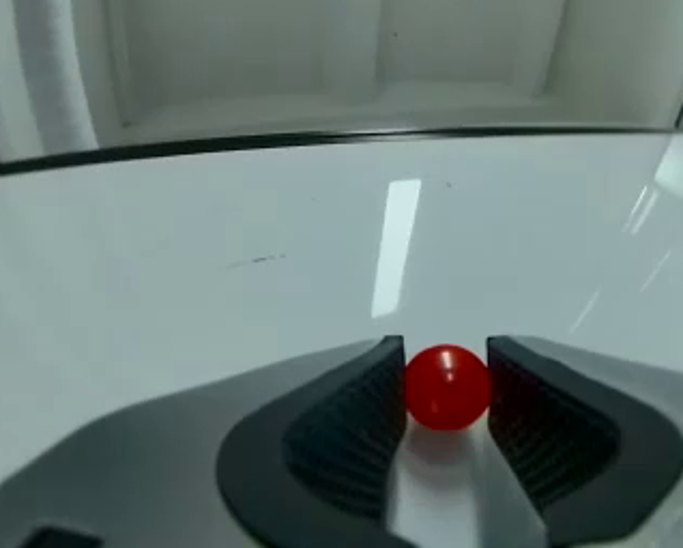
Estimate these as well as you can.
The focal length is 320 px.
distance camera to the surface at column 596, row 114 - 1.8 m.
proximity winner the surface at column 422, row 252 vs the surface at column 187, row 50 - The surface at column 422, row 252.
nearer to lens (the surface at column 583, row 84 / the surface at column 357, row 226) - The surface at column 357, row 226.
